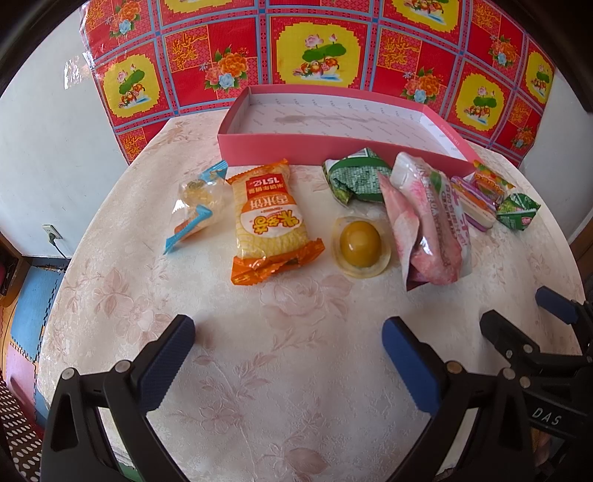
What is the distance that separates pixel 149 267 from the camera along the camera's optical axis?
132mm

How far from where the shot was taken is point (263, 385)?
0.315ft

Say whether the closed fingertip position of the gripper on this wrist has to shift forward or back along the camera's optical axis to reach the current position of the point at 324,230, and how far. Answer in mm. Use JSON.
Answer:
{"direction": "forward", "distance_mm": 19}

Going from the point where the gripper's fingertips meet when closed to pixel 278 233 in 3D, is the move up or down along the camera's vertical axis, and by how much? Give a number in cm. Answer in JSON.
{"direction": "up", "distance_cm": 4.5}

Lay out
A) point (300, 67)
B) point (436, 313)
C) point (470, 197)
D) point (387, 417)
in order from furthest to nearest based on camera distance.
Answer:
point (300, 67)
point (470, 197)
point (436, 313)
point (387, 417)

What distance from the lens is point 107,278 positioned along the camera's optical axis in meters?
0.123

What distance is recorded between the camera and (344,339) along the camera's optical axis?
0.359 feet

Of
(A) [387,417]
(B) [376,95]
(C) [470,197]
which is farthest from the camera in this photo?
(B) [376,95]

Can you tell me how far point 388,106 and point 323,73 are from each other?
11.3cm

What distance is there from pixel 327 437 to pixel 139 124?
1.530 ft

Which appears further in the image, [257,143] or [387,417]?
[257,143]

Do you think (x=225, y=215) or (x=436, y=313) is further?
(x=225, y=215)

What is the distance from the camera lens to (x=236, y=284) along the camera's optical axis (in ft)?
0.394

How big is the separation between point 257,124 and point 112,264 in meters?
0.216

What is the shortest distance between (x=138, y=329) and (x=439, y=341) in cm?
17.9

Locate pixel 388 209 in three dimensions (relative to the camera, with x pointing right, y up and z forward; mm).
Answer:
(54, 23, 111)

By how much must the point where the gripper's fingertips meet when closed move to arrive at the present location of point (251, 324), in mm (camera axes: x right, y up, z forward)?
(-19, -3, -16)

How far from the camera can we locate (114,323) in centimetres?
10.8

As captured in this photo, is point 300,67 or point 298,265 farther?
point 300,67

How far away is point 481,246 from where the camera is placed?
0.470 feet

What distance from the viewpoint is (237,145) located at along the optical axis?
172mm

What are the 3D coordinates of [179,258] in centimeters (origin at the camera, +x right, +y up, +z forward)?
(-7.0, -0.3, 13.7)

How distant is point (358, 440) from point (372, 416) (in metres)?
0.014

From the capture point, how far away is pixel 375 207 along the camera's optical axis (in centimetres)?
16.3

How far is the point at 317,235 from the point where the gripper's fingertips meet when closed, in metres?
0.052

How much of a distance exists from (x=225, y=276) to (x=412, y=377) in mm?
111

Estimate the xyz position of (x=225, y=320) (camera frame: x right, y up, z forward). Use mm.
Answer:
(-33, -36, 115)
